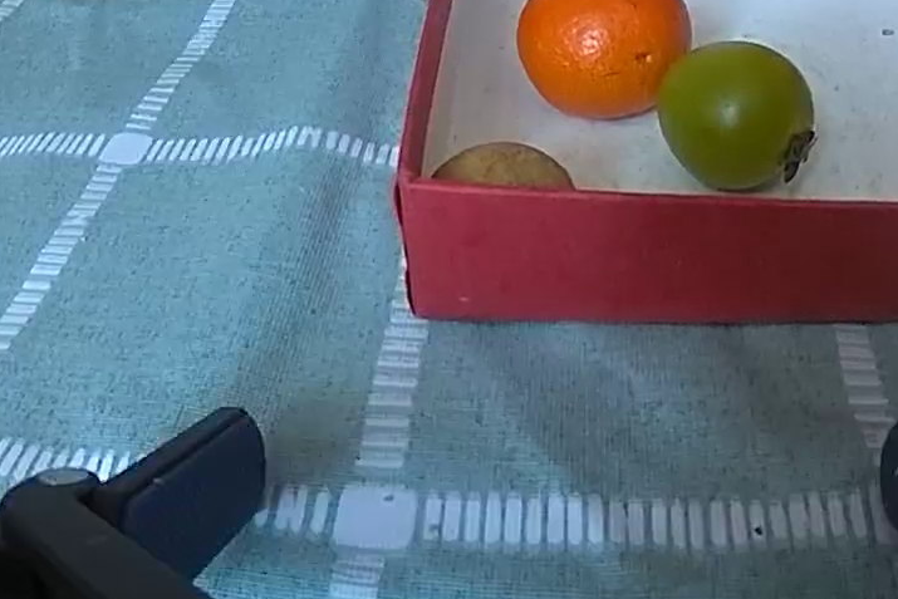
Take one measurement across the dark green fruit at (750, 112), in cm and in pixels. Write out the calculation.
Actual size ≈ 3.5 cm
Endpoints: (659, 126), (813, 104)
Size in pixels = √((813 − 659)² + (126 − 104)²) = 156 px
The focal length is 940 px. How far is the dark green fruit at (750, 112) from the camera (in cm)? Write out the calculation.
Depth = focal length × actual size ÷ size in pixels = 940 × 3.5 ÷ 156 = 21.1 cm
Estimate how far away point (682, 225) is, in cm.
16.5
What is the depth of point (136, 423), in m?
0.156
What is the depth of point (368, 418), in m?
0.162
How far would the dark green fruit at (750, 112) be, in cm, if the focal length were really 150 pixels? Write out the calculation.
Depth = focal length × actual size ÷ size in pixels = 150 × 3.5 ÷ 156 = 3.4 cm
